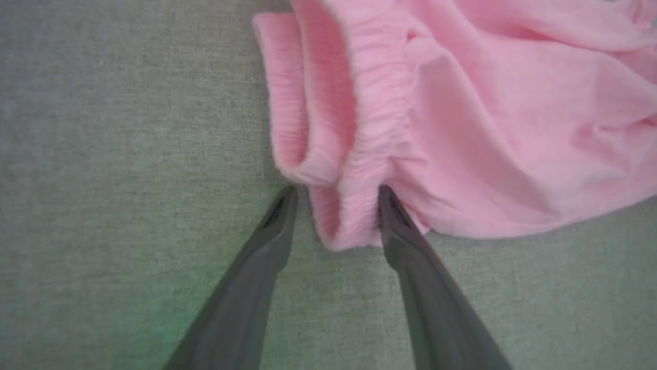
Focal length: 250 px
[request] Looking at this photo, what's the depth of the spot at pixel (111, 336)? Roughly is fine.
[reply] 80 mm
[request] For this image, is the spot at pixel (451, 137) less than 50 mm away from the camera? Return a boolean.
[reply] False
[request] Using depth, how far is the spot at pixel (111, 336) from the spot at pixel (148, 145)? Roughly is fine.
[reply] 67 mm
